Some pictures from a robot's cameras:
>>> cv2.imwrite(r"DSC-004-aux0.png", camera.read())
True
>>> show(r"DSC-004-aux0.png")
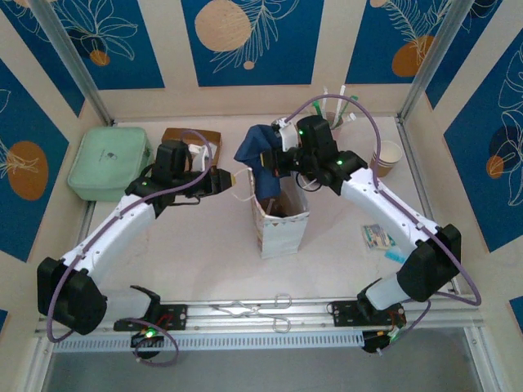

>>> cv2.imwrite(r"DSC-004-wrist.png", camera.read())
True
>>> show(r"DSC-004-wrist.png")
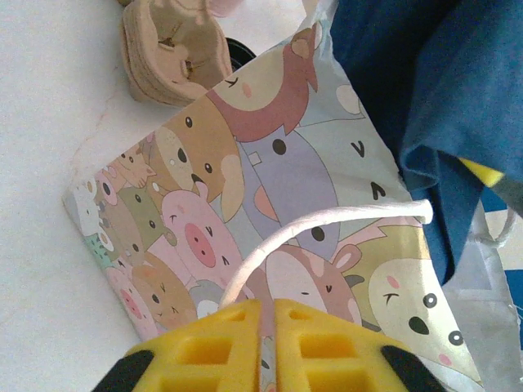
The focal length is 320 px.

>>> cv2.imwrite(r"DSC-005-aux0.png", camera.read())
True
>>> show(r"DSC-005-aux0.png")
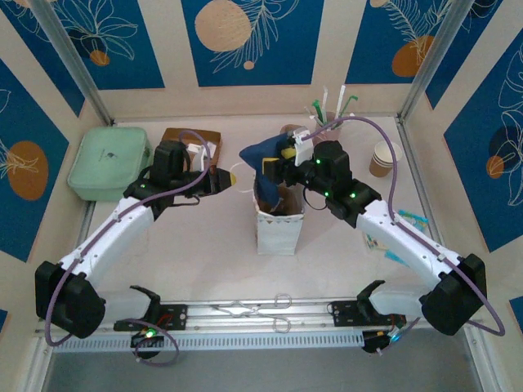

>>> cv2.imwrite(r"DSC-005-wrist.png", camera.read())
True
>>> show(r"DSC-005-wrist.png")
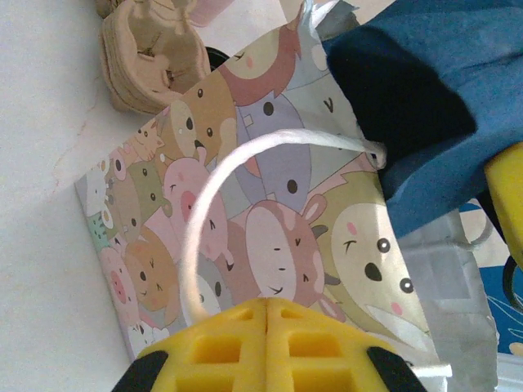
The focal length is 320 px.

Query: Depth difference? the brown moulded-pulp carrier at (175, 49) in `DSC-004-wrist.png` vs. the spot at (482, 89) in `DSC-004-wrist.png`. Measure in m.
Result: It's 0.260 metres deeper.
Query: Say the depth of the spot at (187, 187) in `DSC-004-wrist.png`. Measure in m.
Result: Somewhere near 0.163 metres.
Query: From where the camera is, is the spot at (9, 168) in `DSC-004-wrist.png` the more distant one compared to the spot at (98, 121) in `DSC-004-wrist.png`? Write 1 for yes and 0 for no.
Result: 0
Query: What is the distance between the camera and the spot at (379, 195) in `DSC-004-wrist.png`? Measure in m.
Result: The depth is 0.105 metres.
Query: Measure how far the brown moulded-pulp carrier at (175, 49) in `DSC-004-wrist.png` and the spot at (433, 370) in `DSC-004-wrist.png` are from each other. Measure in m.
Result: Just about 0.358 metres.
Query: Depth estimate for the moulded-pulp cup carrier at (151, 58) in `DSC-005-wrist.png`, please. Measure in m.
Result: The depth is 0.347 metres.
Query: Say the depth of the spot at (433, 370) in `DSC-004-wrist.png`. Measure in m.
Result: The camera is 0.113 metres from the spot at (433, 370) in `DSC-004-wrist.png`.
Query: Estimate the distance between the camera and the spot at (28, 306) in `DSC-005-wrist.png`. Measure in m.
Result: I'd estimate 0.244 metres.
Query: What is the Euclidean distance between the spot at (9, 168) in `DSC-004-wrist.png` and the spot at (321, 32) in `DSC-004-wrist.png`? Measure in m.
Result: ~0.260 metres
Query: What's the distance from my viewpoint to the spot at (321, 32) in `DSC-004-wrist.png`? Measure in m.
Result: Roughly 0.099 metres from the viewpoint.
